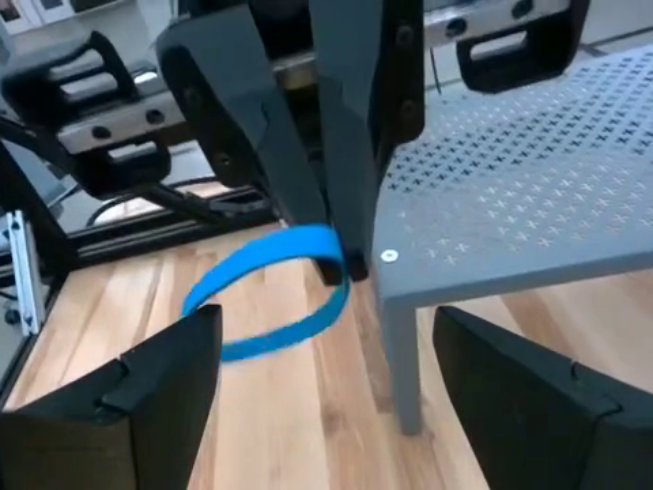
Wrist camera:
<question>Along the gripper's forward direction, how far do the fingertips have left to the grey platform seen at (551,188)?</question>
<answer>about 158 mm</answer>
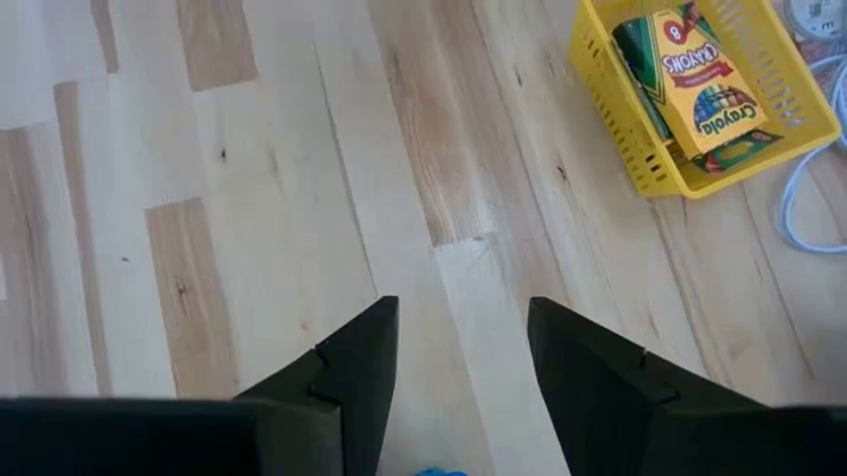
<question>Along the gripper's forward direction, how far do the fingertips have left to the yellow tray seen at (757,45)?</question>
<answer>about 212 mm</answer>
